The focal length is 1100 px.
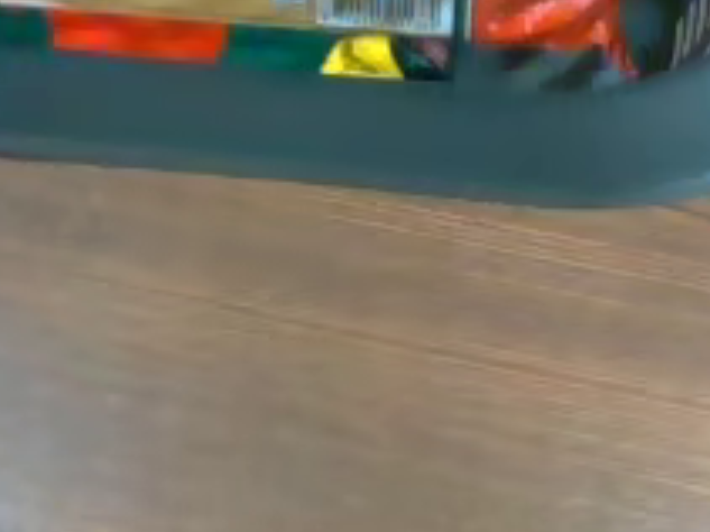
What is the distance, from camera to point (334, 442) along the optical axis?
0.44 m

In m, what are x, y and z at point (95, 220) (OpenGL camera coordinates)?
(-0.104, 0.019, -0.471)

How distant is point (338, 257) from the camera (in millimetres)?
447

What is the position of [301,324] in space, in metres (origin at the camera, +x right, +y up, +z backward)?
(-0.020, -0.023, -0.449)

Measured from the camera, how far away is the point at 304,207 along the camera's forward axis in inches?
17.78

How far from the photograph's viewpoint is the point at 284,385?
1.471ft

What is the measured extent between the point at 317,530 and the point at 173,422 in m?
0.07

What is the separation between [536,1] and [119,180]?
0.670 ft

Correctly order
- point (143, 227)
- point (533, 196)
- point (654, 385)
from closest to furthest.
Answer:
point (533, 196), point (654, 385), point (143, 227)

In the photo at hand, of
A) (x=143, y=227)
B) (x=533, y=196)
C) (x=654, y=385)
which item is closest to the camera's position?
(x=533, y=196)

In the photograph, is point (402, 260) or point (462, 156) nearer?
point (462, 156)

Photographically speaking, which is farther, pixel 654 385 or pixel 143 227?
pixel 143 227

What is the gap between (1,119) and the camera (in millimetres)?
171

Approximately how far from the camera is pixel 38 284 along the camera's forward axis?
474 mm

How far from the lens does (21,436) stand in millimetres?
471

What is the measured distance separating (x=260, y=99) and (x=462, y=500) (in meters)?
0.30

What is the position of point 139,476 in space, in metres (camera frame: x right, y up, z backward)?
(-0.084, -0.084, -0.459)

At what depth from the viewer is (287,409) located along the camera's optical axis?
17.62 inches

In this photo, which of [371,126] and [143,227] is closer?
[371,126]

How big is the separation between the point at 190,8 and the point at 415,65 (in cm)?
7.6

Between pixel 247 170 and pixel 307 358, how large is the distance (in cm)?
28.7

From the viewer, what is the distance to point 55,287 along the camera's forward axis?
1.550 ft

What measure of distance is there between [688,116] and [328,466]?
0.31m
